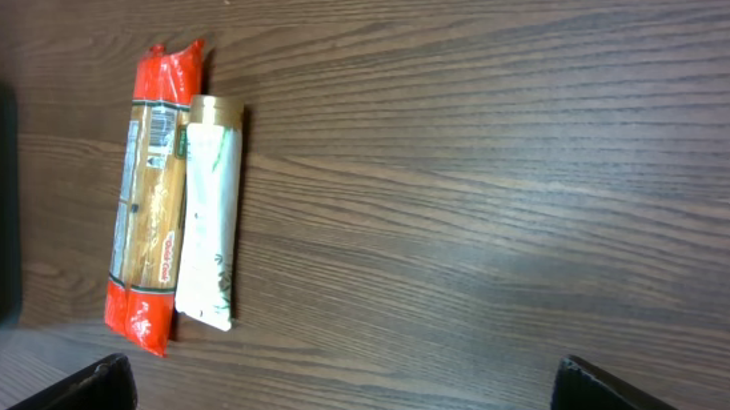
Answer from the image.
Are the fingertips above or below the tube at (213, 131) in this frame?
The fingertips appear below the tube at (213, 131) in the frame.
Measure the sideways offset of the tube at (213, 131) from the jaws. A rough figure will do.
Just about 11 centimeters left.
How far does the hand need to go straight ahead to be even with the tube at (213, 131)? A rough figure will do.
Something like 30 centimeters.
